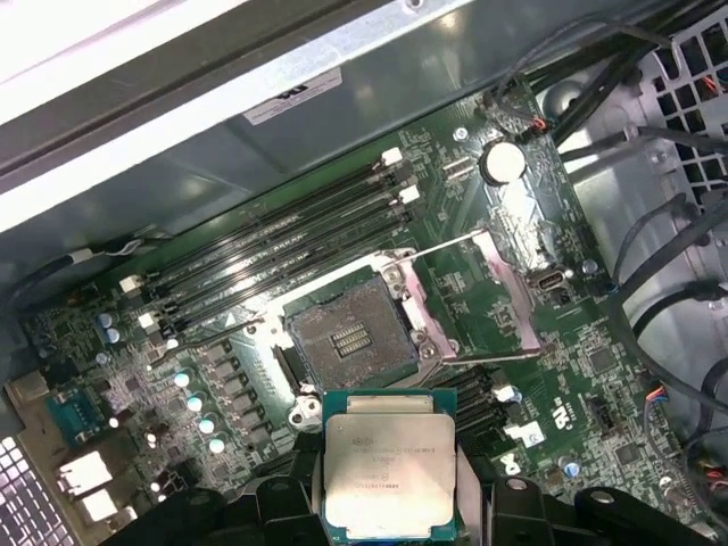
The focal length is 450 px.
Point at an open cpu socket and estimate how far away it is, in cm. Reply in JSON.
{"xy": [349, 337], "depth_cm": 24.7}
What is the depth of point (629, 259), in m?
0.26
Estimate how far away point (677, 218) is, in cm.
25.9
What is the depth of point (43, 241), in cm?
16.0
